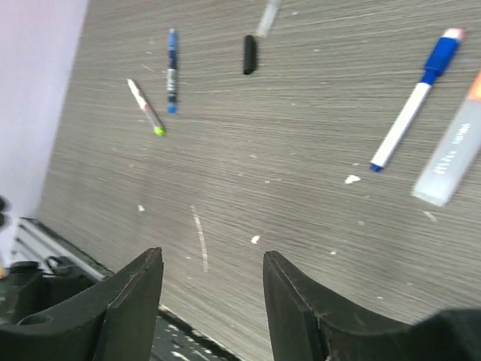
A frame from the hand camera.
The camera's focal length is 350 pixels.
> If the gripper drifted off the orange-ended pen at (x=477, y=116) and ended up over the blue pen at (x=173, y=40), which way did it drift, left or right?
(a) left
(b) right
a
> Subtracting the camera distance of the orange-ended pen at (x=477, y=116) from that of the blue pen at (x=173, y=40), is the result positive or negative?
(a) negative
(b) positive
b
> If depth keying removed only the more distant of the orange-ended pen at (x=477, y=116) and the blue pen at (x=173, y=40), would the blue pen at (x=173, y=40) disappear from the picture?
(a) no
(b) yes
b
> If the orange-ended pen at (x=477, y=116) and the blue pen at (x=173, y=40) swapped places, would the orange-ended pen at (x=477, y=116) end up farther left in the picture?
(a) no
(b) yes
b
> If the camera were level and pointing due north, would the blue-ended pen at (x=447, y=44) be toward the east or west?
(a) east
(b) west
a
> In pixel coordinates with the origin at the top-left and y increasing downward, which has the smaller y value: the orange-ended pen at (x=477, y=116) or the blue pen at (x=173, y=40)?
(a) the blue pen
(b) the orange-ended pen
a
